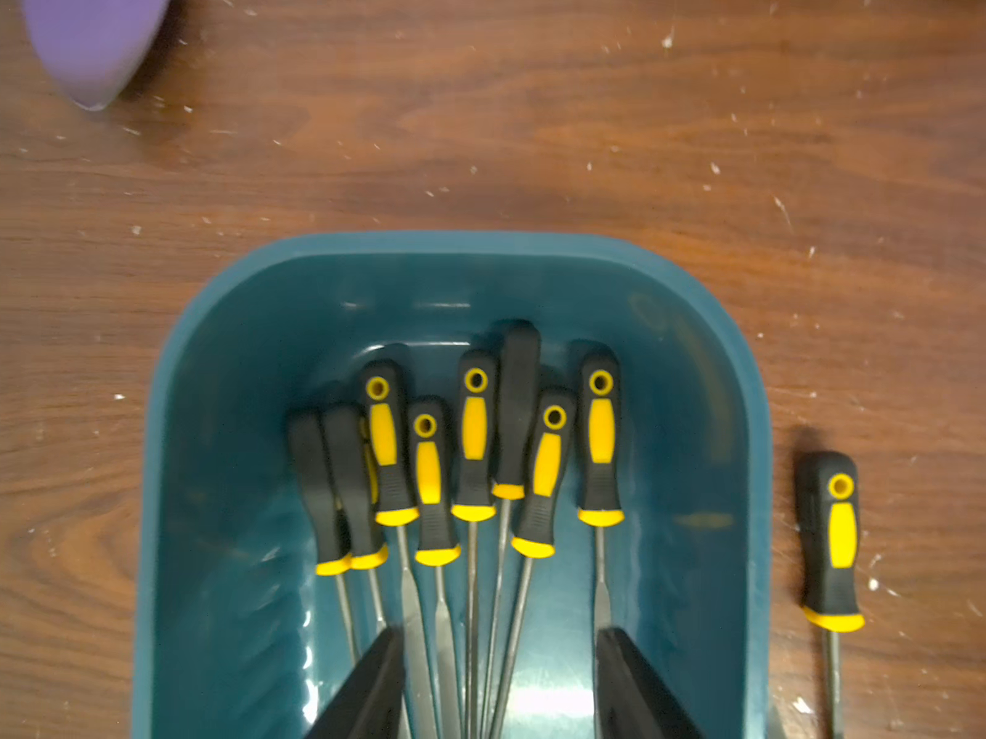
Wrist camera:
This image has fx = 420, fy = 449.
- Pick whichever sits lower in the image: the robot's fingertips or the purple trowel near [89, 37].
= the robot's fingertips
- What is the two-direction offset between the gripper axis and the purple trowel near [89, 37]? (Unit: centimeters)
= left: 17.2; up: 13.7
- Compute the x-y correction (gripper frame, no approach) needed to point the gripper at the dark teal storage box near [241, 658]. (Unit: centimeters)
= left: 8.8; down: 5.1
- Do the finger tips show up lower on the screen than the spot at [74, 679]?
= no
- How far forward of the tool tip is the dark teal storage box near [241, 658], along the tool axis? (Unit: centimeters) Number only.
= 2.9
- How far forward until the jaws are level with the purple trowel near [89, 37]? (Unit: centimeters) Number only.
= 16.1
